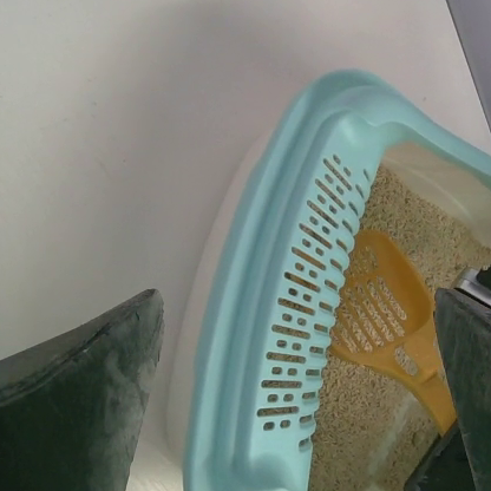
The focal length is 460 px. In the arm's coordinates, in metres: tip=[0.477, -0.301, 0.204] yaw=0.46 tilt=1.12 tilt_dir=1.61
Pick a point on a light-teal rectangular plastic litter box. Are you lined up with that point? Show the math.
Light-teal rectangular plastic litter box: pixel (349, 124)
Spot straight below the gripper: (110, 293)
Gap right in the image ≈ 0.102 m
Gap up in the image ≈ 0.101 m
Image right, in the arm's axes = (cos(yaw), sin(yaw)) = (cos(0.46), sin(0.46)) = (0.896, 0.444)
Image up, in the arm's axes = (-sin(yaw), cos(yaw)) = (-0.444, 0.896)
Move = gap right * image right + gap up * image up = 0.102 * (0.896, 0.444) + 0.101 * (-0.444, 0.896) = (0.047, 0.136) m
Target = tip + move = (0.477, -0.301) + (0.047, 0.136) = (0.524, -0.165) m
Length of the move = sqrt(0.047^2 + 0.136^2) = 0.144 m
Lined up (within 0.02 m)? 0.144 >= 0.02, so no
